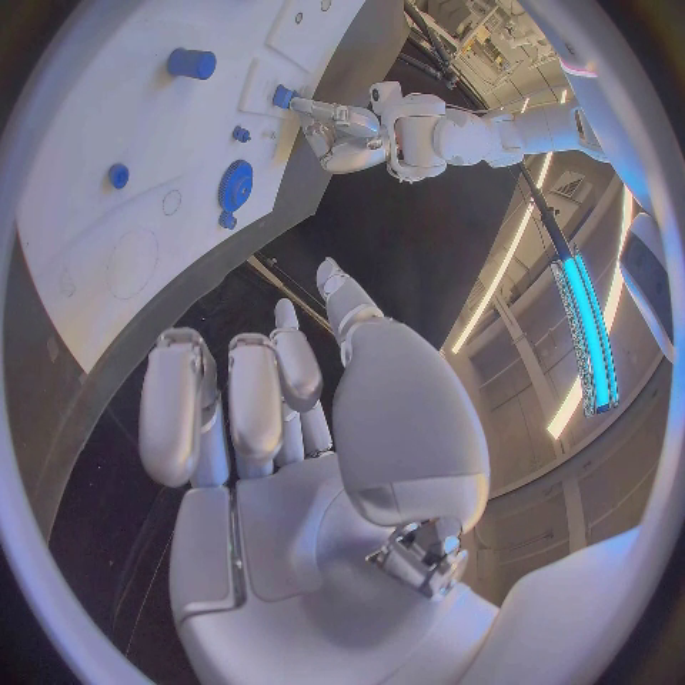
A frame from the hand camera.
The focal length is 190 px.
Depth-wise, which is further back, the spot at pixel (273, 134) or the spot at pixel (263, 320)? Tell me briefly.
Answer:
The spot at pixel (263, 320), it's more distant.
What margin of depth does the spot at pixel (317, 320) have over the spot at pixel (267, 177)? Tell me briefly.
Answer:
That's about 659 millimeters.
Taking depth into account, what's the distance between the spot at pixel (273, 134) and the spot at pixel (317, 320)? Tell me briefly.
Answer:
About 745 millimeters, straight-line.
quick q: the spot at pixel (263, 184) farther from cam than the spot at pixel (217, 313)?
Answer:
No.
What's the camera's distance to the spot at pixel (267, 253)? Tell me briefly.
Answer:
Roughly 942 millimeters.
